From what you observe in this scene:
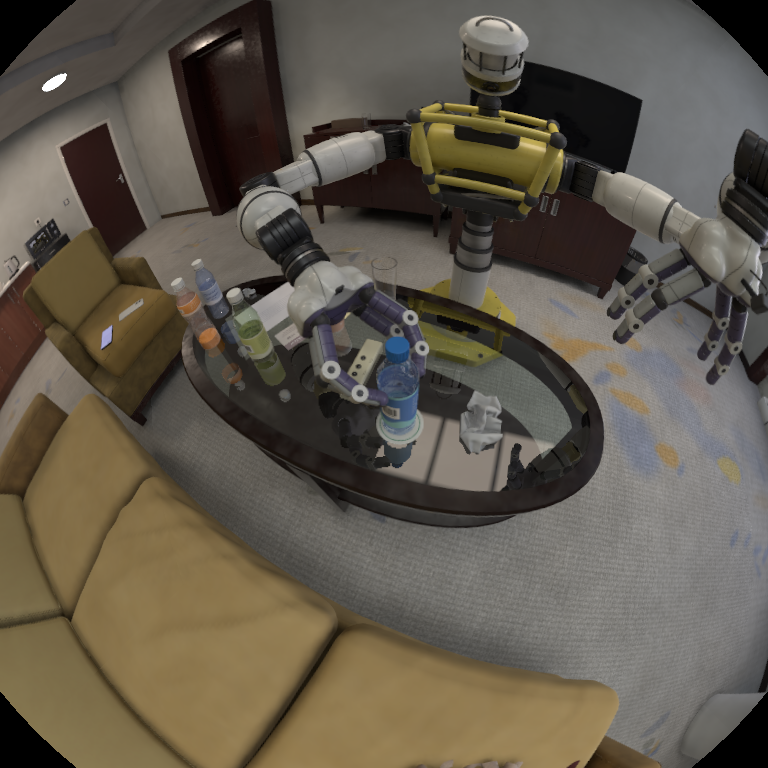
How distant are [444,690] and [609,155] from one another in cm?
242.0

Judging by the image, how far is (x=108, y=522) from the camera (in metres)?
0.503

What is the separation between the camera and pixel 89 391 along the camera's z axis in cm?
133.2

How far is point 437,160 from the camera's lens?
30.68 inches

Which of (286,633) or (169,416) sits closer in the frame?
(286,633)

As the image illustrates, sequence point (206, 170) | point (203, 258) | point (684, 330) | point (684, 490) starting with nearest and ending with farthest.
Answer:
point (684, 490) → point (684, 330) → point (203, 258) → point (206, 170)

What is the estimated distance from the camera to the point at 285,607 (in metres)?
0.432

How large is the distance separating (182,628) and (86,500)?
0.502 metres

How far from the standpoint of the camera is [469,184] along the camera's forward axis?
0.782 metres

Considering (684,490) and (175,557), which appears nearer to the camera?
(175,557)

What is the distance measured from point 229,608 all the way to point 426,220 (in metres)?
2.672

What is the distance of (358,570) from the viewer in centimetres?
84.6

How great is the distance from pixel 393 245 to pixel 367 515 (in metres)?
1.778

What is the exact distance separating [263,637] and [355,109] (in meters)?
3.013

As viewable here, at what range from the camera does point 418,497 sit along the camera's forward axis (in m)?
0.497

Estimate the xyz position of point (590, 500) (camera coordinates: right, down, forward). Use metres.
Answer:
(0.820, 0.462, 0.915)

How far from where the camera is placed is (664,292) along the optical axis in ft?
0.835

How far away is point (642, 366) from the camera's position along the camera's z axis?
4.204ft

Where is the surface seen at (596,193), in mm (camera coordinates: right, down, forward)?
(661, -592, 618)

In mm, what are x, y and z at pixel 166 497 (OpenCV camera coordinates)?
(-549, 286, 569)

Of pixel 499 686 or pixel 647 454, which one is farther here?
pixel 647 454

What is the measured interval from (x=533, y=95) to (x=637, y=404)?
1.858m

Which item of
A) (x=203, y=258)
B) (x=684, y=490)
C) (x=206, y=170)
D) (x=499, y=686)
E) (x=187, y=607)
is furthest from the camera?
(x=206, y=170)
